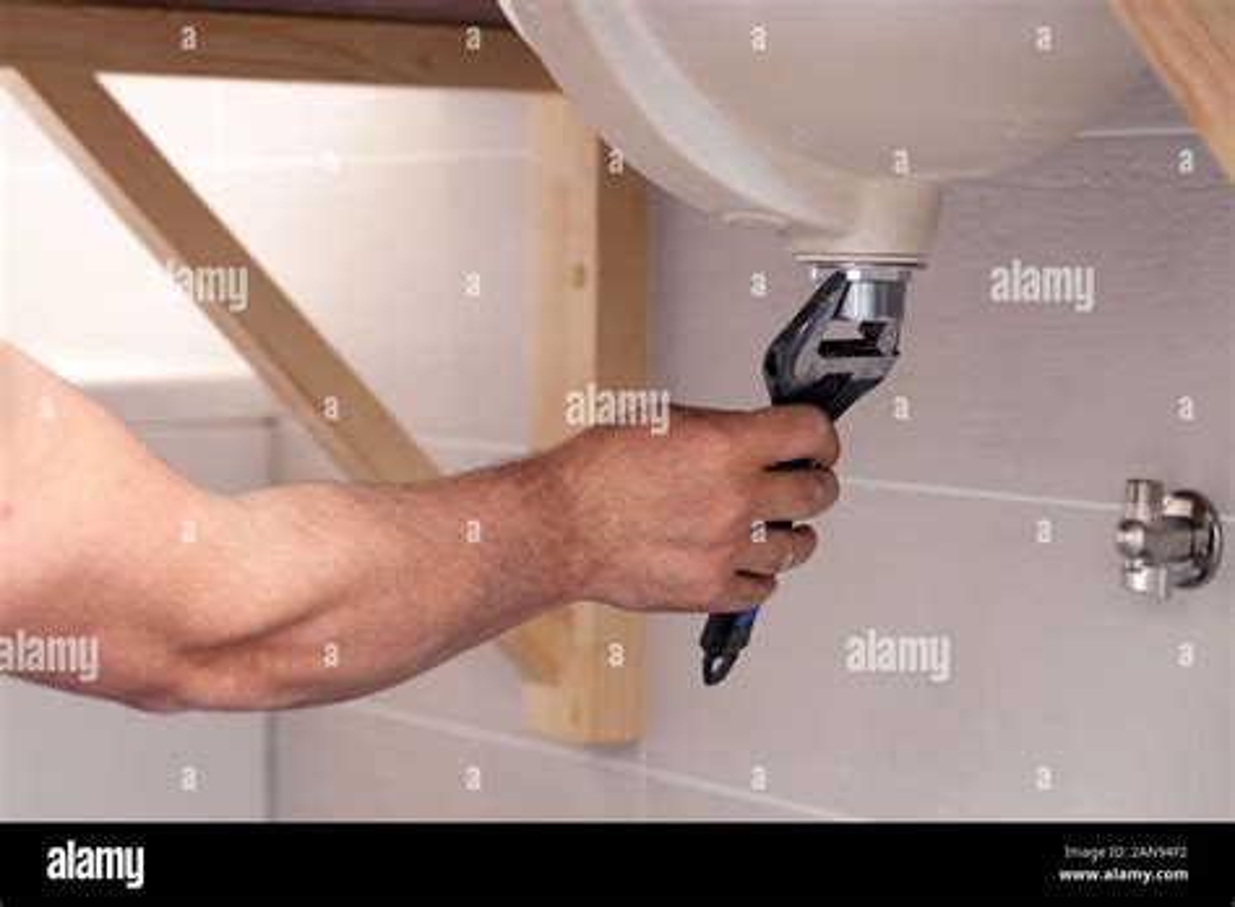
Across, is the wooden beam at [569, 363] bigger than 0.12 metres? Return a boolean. False
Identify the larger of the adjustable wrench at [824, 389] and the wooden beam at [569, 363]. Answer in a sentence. It'd be the wooden beam.
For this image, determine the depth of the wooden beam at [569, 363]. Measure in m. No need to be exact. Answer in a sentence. I'd say 2.7 metres.
